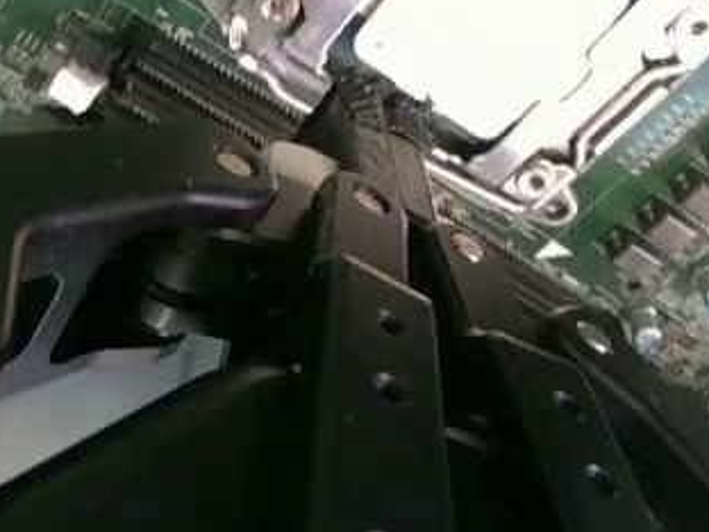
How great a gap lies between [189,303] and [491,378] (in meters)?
0.036

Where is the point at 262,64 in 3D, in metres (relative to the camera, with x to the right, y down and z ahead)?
(-0.019, -0.042, 0.184)

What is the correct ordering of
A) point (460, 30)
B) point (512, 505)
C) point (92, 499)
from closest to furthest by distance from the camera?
point (92, 499), point (512, 505), point (460, 30)

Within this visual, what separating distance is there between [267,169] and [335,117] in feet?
0.124

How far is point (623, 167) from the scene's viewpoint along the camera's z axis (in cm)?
20.4

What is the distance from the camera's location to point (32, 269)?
84 millimetres

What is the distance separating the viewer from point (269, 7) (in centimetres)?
17.5

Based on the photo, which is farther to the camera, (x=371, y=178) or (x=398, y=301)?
(x=371, y=178)

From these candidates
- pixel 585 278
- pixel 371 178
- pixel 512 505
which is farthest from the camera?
pixel 585 278

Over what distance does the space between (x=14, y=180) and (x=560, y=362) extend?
2.44 inches

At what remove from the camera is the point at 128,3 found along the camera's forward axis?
18.0cm

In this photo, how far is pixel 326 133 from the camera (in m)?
0.148

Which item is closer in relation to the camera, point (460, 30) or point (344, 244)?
point (344, 244)

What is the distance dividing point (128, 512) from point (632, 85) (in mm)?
150

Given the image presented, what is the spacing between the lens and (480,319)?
110 millimetres

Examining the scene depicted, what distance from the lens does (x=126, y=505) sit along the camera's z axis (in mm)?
67

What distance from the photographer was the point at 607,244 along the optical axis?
0.217 meters

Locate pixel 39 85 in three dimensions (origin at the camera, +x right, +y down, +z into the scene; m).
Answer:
(-0.069, -0.040, 0.192)

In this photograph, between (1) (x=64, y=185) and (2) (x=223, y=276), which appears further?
(2) (x=223, y=276)

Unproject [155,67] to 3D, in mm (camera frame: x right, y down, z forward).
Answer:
(-42, -42, 184)

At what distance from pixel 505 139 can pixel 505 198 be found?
0.018 metres

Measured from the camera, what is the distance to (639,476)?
4.19 inches
